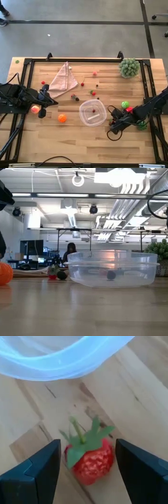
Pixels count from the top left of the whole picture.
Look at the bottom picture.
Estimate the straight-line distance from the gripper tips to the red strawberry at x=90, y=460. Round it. 0.01 m
